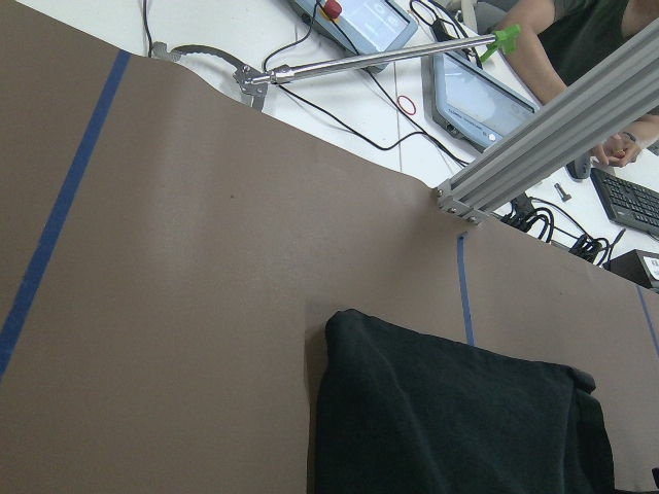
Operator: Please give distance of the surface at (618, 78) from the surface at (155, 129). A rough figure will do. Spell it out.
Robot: Forty centimetres
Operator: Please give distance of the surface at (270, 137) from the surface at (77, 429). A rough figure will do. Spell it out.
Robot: Thirty-one centimetres
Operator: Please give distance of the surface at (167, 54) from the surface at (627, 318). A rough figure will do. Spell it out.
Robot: Seventy-three centimetres
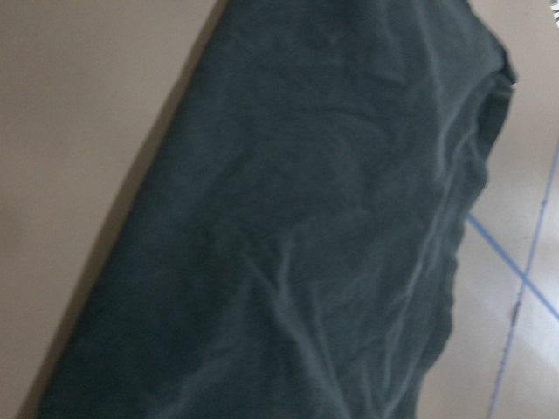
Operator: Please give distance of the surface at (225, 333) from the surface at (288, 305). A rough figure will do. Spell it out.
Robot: Six centimetres
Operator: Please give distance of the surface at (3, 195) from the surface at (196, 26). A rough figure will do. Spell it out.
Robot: Fifteen centimetres
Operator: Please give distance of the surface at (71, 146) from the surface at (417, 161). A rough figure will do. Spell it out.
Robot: Thirty-two centimetres
